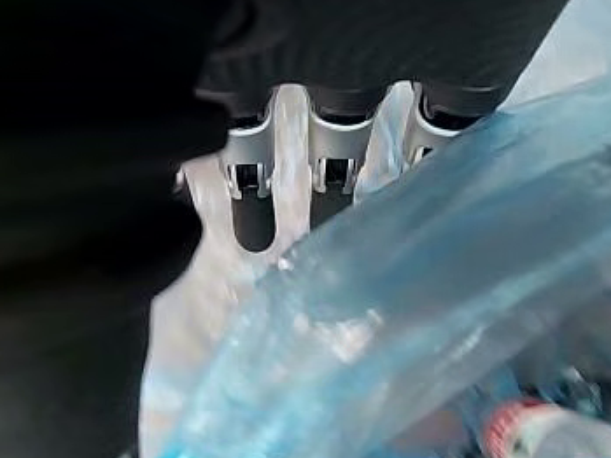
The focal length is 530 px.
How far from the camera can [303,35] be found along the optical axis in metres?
0.085

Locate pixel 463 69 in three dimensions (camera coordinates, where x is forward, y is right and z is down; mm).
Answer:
(106, 31, -31)

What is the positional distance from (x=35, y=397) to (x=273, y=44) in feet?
0.190

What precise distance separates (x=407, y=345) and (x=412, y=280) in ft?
0.069

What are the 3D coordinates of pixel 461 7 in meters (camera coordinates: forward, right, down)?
(0.087, 0.025, -0.035)

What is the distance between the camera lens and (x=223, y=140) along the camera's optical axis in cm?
7.1

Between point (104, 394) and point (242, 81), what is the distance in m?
0.049

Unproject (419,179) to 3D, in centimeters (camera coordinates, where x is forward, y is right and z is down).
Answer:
(14.3, 3.1, -1.3)

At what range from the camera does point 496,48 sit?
99mm

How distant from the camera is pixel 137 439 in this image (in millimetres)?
73

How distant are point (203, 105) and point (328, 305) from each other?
0.327ft

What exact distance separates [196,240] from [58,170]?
20mm

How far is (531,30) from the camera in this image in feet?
0.316

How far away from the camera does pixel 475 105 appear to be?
131 millimetres

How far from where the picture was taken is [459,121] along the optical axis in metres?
0.133

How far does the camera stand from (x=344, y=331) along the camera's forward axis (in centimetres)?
15.5

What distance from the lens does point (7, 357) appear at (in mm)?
52

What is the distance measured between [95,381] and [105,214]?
2.1 centimetres
